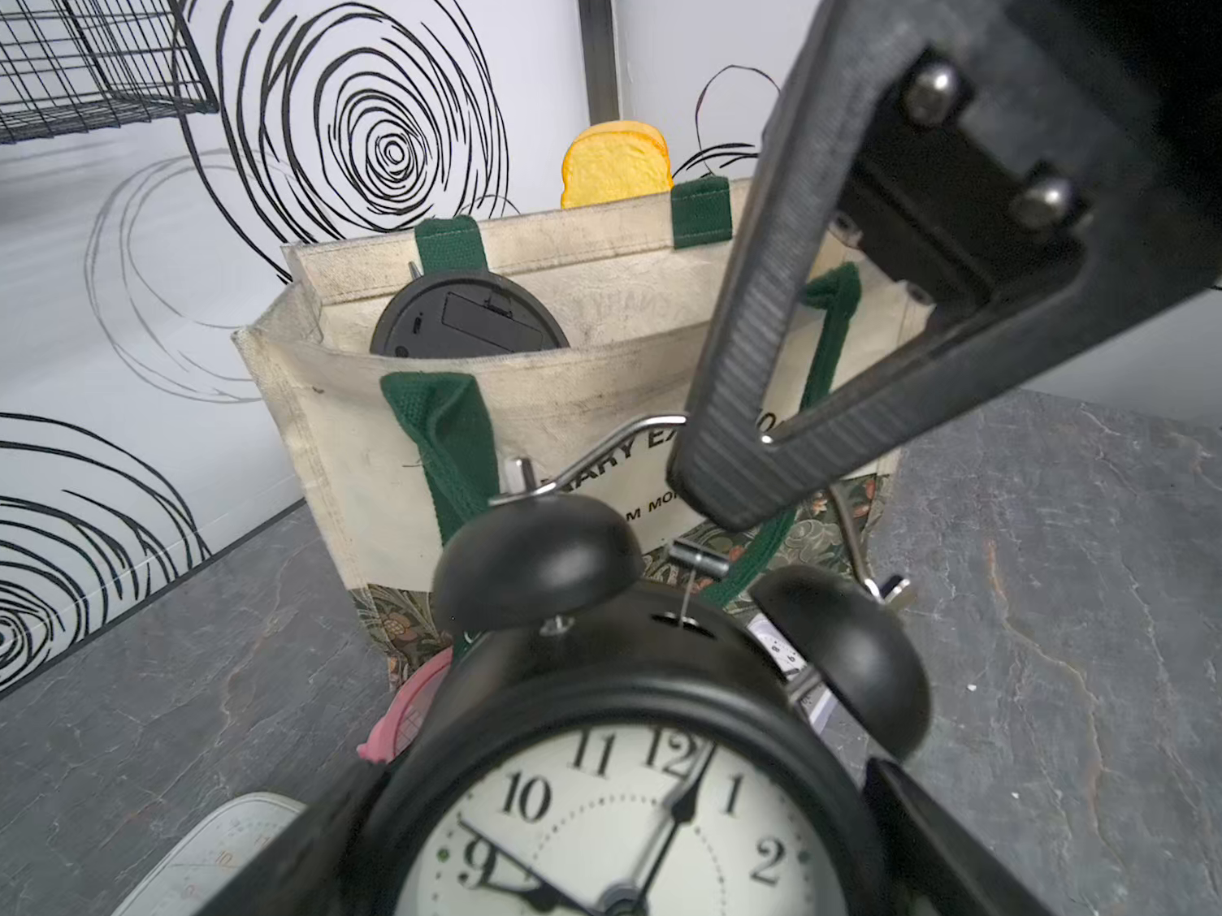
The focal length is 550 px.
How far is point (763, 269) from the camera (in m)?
0.082
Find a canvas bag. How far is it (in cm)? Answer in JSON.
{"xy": [628, 289], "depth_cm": 37.3}
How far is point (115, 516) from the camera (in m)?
0.451
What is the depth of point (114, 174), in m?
0.399
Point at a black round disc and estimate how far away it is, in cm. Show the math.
Position in the image: (461, 313)
Endpoints: (380, 317), (548, 310)
Apparent size = sqrt((548 - 380)^2 + (317 - 310)^2) = 168 px
Real size ≈ 9.2 cm
Depth = focal length * real size / apparent size = 550 * 9.2 / 168 = 30.1 cm
